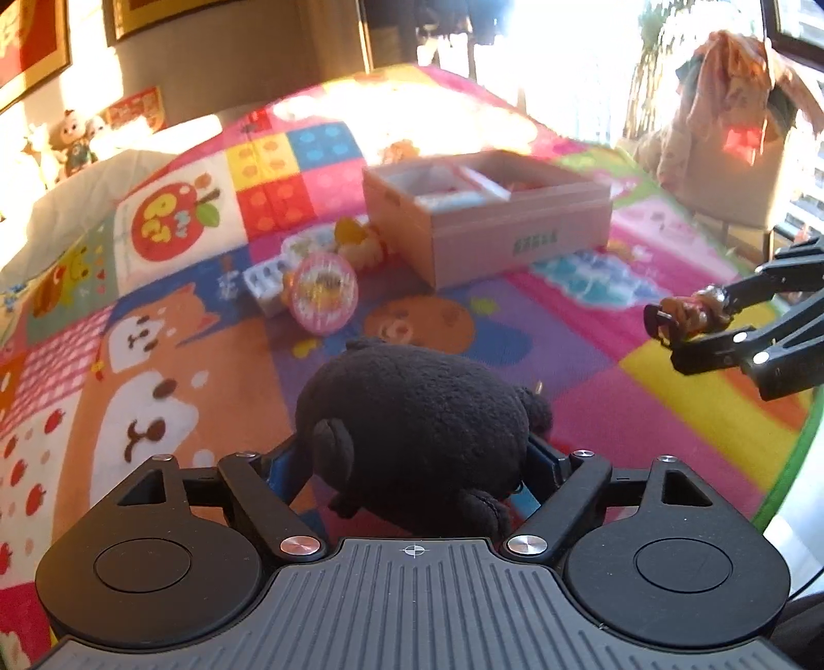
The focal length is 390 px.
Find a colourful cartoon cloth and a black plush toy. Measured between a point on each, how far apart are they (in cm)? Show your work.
Colourful cartoon cloth: pixel (138, 350), depth ≈ 30.2 cm
Black plush toy: pixel (418, 438), depth ≈ 11.3 cm
Difference across the image ≈ 26.6 cm
Depth difference = 30.2 - 11.3 = 18.9 cm
Straight-line distance = √(difference across the image² + depth difference²) = √(26.6² + 18.9²) = 32.6 cm
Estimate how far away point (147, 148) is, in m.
1.05
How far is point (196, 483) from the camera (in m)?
0.08
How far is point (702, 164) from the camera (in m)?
0.78
